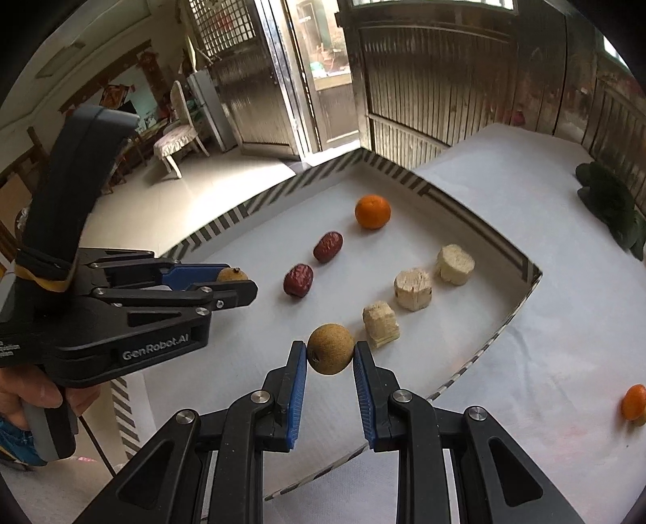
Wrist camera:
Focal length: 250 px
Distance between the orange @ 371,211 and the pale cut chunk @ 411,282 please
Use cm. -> 7.6 cm
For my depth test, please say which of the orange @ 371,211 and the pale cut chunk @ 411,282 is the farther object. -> The orange
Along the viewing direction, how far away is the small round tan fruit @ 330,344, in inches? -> 4.4 in
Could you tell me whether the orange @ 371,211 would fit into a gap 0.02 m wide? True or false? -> False
